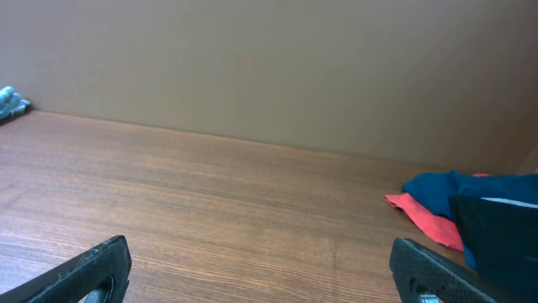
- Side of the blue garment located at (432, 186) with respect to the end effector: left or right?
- Right.
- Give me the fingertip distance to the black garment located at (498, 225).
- About 39 centimetres.
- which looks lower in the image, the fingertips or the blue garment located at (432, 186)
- The fingertips.
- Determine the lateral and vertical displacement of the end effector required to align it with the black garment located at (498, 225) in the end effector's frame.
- Right 30 centimetres; down 16 centimetres.
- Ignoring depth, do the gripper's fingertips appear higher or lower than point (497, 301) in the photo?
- Higher.
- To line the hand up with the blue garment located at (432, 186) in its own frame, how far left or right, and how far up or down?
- Right 27 centimetres; down 17 centimetres.
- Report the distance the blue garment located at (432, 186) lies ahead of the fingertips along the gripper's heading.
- About 31 centimetres.
